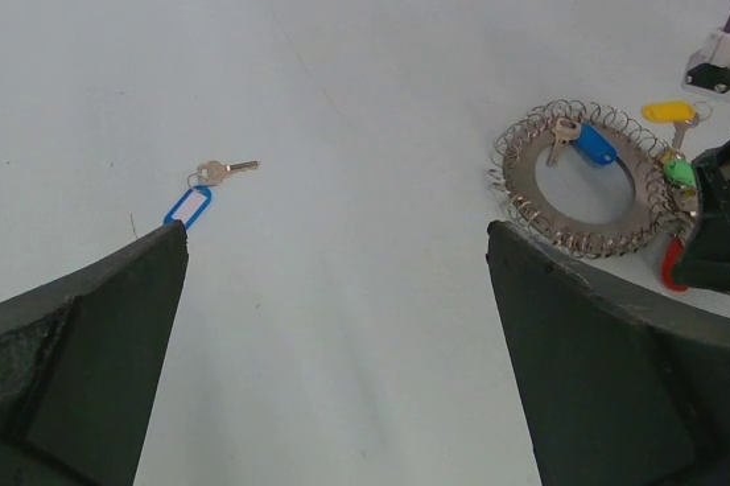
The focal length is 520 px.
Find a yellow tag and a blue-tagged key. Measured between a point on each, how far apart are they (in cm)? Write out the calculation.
Yellow tag: at (677, 110), depth ≈ 49.5 cm
Blue-tagged key: at (593, 145), depth ≈ 45.5 cm
Difference across the image ≈ 10.9 cm
Depth difference = 49.5 - 45.5 = 4.0 cm
Total distance = √(difference across the image² + depth difference²) = √(10.9² + 4.0²) = 11.6 cm
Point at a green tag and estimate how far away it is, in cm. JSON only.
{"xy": [677, 169], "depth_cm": 44.8}
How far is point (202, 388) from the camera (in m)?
0.353
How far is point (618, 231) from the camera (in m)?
0.421
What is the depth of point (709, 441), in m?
0.064
